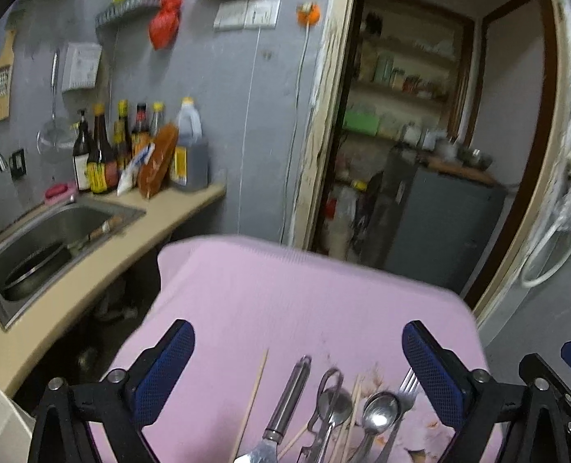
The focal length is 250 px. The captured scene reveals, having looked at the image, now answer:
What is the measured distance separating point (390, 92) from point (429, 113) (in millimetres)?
342

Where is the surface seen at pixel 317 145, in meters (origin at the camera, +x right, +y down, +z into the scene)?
(0.078, -0.220, 0.613)

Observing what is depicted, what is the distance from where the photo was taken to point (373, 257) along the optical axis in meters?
1.33

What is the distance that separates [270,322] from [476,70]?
1.97 m

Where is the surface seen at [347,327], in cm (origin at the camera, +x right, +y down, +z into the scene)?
(8.3, 12.9, 31.6)

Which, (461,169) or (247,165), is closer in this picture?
(247,165)

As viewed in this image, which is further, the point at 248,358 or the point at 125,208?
the point at 125,208

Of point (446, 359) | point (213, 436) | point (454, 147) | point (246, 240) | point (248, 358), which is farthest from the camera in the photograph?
point (454, 147)

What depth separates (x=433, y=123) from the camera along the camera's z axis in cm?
156.4

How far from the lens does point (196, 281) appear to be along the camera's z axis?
0.33 metres

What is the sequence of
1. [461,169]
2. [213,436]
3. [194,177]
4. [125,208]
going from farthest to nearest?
[461,169] > [194,177] > [125,208] > [213,436]

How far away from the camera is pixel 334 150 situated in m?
1.34

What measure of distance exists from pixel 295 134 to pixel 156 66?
509 mm

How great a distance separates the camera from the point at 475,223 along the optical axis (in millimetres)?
893

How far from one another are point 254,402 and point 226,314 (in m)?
0.12

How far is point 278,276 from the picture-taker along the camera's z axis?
362 mm

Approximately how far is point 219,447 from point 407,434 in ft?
0.65

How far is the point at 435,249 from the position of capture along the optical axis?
0.99 meters

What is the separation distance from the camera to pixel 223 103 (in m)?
0.60

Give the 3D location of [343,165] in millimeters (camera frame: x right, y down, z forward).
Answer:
(440, -509, 1862)

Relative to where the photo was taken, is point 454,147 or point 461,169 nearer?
point 461,169

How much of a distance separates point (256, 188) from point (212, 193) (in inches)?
4.81

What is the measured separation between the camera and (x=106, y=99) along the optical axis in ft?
2.12
